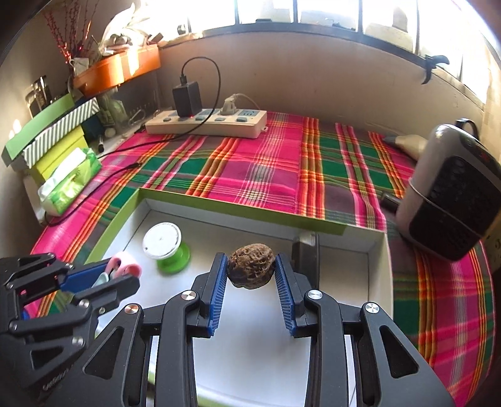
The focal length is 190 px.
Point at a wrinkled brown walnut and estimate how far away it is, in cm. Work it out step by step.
Location: (250, 271)
Endpoints: (249, 289), (252, 243)
Apparent size = sqrt((252 - 249)**2 + (289 - 243)**2) = 46 px
Real size ~ 2.8 cm
Distance = focal length * real size / apparent size = 190 * 2.8 / 46 = 11.6 cm
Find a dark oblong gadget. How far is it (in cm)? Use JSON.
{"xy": [305, 260], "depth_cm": 13.0}
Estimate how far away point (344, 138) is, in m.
0.305
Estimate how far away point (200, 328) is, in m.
0.064
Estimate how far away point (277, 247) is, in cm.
16.5
